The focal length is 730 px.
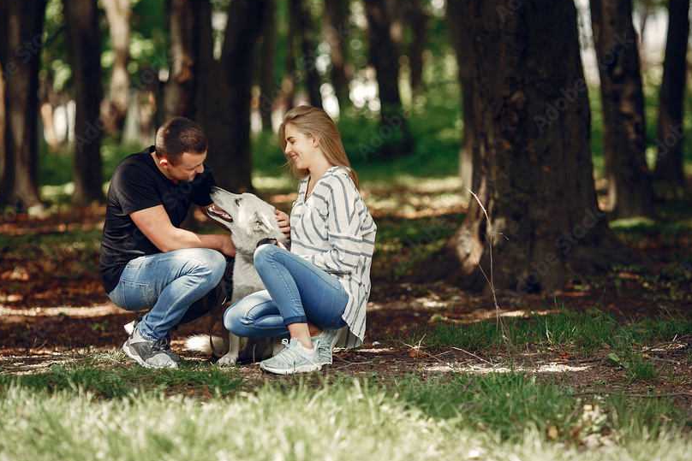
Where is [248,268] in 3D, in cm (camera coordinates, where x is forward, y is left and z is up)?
(458, 61, -24)

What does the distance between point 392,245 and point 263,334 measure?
5.03 meters

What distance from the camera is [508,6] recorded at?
6.84 metres

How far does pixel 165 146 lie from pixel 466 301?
11.4ft

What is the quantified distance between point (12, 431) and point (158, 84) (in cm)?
655

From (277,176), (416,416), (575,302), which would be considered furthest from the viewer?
(277,176)

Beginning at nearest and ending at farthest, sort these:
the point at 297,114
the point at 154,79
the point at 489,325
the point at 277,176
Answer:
the point at 297,114
the point at 489,325
the point at 154,79
the point at 277,176

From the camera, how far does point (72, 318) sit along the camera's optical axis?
22.0 feet

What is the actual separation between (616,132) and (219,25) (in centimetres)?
2631

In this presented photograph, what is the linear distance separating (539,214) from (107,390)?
14.5ft

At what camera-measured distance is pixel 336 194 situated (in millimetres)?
4326

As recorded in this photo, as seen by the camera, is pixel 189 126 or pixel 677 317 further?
pixel 677 317

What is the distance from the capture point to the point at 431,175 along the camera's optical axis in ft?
63.5

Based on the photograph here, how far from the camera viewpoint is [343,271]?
444 cm

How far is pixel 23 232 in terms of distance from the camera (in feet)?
36.4

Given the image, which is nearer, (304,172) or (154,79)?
(304,172)

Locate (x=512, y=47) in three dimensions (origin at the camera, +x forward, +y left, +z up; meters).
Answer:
(6.82, -1.54, 1.69)

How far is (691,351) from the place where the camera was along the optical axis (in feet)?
15.8

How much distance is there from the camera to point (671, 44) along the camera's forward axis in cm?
1307

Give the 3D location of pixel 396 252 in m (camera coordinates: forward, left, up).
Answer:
(9.06, -0.62, -0.28)

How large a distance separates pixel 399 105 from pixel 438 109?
11.6 feet

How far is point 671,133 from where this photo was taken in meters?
13.6
